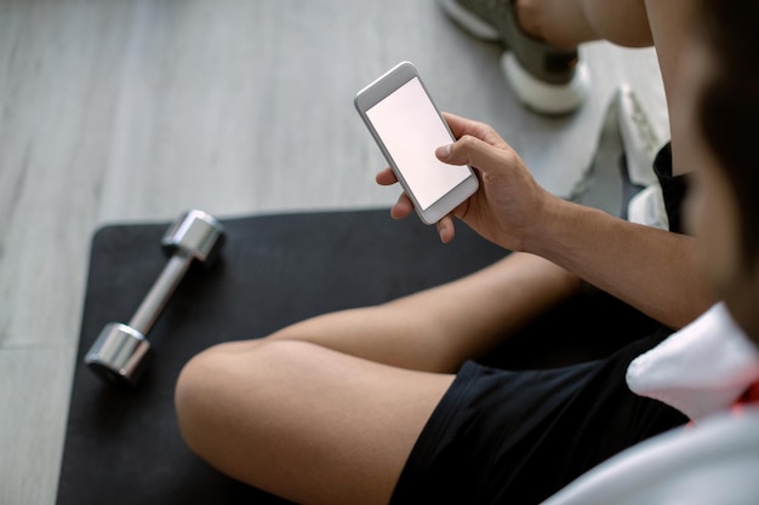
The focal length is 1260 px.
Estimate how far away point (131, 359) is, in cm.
124.2
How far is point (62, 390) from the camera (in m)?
1.30
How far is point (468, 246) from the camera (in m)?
1.34
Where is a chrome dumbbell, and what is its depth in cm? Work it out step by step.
Location: (131, 337)
Edge pixels: (103, 378), (209, 216)
Apparent span = √((209 − 103)² + (378 − 216)²) = 194 px
True span ≈ 19.7 cm
Distance from the camera = focal length × true span / apparent span = 1260 × 19.7 / 194 = 127.9 cm
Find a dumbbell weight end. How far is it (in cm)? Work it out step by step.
Location: (119, 355)
Edge pixels: (114, 383), (124, 325)
Apparent span = √((124 − 114)² + (383 − 325)²) = 59 px
True span ≈ 5.8 cm
Distance from the camera = focal length × true span / apparent span = 1260 × 5.8 / 59 = 123.9 cm
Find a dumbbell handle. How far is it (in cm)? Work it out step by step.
Location: (160, 292)
Edge pixels: (137, 330), (186, 252)
Apparent span = √((186 − 137)² + (330 − 252)²) = 92 px
True span ≈ 9.4 cm
Distance from the camera = focal length × true span / apparent span = 1260 × 9.4 / 92 = 128.7 cm
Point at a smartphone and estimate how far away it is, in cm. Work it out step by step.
Location: (415, 142)
Edge pixels: (382, 75), (449, 212)
Apparent span = √((449 − 382)² + (212 − 75)²) = 153 px
True span ≈ 13.5 cm
Distance from the camera = focal length × true span / apparent span = 1260 × 13.5 / 153 = 111.2 cm
